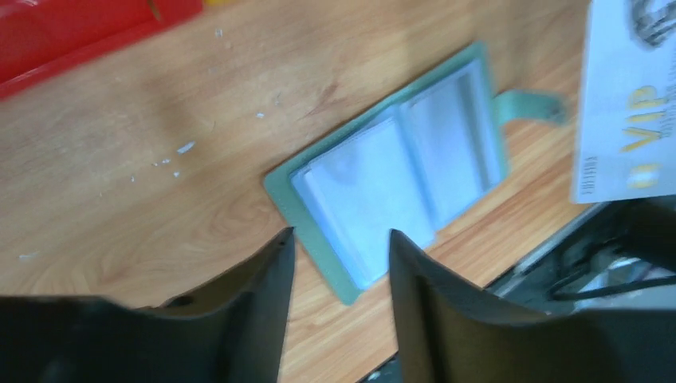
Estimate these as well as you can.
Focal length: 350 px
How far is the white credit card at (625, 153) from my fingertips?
12.5 cm
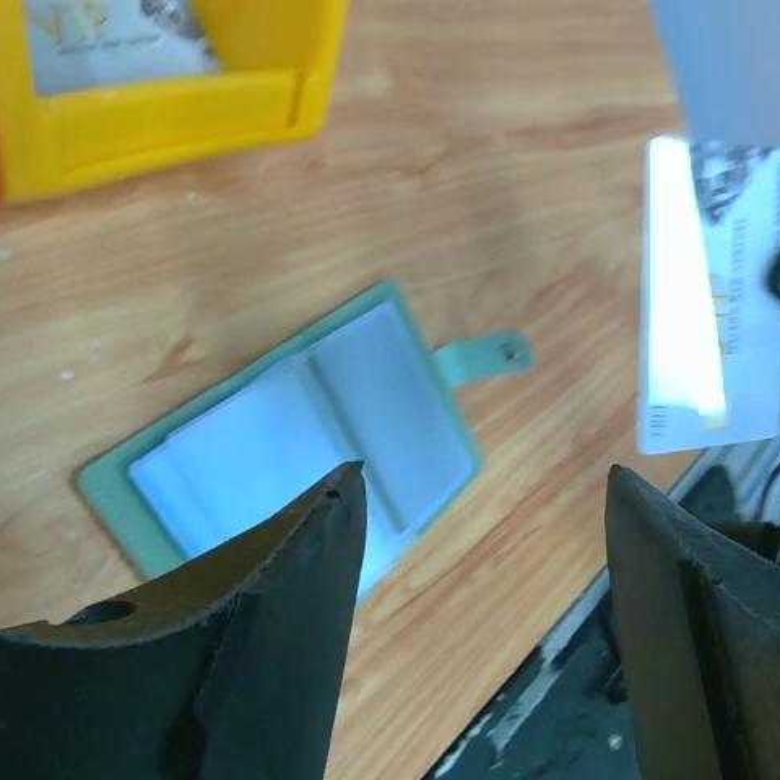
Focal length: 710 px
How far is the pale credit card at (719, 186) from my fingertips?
10.5 cm
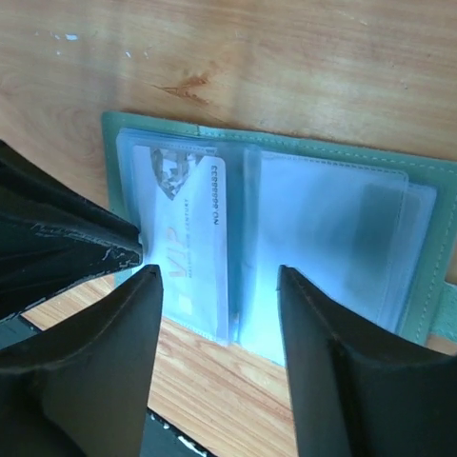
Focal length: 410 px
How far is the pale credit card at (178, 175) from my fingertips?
5.0 cm
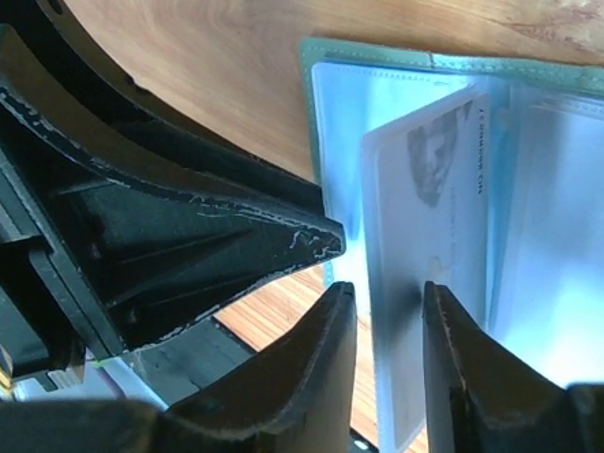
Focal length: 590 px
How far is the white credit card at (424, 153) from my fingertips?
3.9 cm
